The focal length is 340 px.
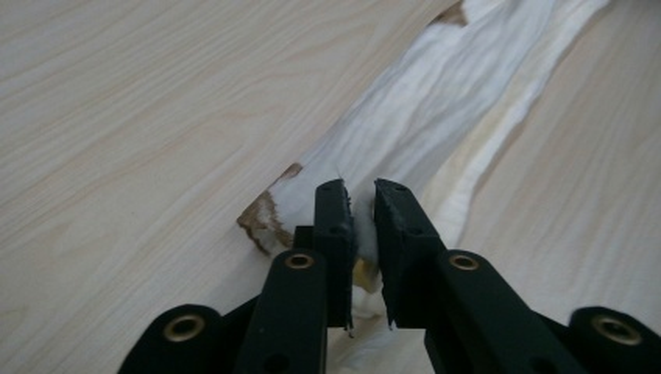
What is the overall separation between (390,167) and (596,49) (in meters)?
0.179

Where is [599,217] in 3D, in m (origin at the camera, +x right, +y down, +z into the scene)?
(0.132, 0.015, 0.165)

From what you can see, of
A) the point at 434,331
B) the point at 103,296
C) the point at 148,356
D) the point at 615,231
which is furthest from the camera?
the point at 615,231

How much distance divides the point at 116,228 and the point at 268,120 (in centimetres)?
9.2

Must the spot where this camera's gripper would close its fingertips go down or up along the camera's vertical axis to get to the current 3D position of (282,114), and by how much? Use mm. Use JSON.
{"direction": "up", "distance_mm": 48}

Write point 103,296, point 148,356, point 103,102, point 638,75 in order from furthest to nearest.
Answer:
point 638,75 > point 103,102 > point 103,296 > point 148,356

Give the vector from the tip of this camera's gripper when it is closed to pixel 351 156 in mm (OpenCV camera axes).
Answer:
(1, -23, 57)

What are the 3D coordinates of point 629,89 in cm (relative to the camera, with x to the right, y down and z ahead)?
(18.4, -6.0, 20.7)

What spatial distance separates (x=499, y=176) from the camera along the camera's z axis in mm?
174

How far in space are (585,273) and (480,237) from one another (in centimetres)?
4.7

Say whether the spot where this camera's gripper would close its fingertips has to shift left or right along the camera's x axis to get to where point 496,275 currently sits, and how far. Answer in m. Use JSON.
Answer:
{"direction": "right", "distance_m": 0.024}

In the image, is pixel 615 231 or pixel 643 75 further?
pixel 643 75

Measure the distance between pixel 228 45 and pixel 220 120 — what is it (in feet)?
0.203

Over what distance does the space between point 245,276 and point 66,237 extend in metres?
0.085

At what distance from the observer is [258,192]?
6.56 inches

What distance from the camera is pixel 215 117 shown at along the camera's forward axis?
0.618 ft

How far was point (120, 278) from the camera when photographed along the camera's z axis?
0.476ft

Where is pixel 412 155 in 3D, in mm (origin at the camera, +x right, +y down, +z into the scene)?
(41, -16, 171)

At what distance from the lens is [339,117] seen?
0.624 ft

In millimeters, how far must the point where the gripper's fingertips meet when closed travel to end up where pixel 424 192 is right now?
64

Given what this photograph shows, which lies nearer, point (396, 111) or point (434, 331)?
point (434, 331)

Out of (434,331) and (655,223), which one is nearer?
(434,331)

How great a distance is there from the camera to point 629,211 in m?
0.167

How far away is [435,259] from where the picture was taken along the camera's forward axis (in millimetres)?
75

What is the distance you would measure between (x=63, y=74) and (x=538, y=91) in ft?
0.942

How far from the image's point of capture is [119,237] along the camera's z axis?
154 millimetres

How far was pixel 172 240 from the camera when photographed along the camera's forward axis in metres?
0.154
